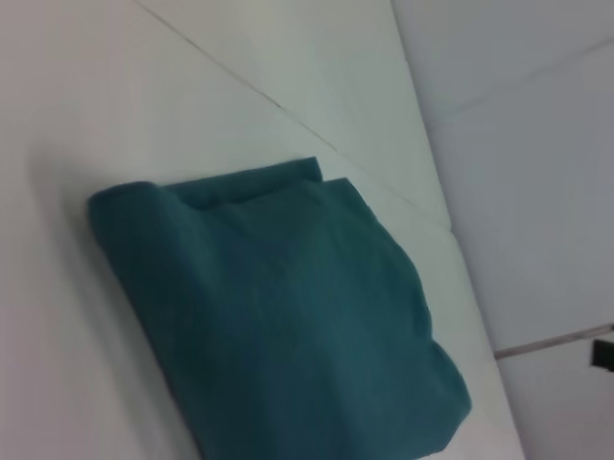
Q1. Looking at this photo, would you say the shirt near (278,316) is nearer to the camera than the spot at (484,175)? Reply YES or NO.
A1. YES.

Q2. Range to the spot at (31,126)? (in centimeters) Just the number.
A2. 25.8

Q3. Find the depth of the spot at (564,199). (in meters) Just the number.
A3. 0.798

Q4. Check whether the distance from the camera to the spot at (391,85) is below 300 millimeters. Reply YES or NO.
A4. NO.

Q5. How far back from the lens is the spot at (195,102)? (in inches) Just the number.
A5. 14.9

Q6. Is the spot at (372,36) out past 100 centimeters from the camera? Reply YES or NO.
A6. NO.

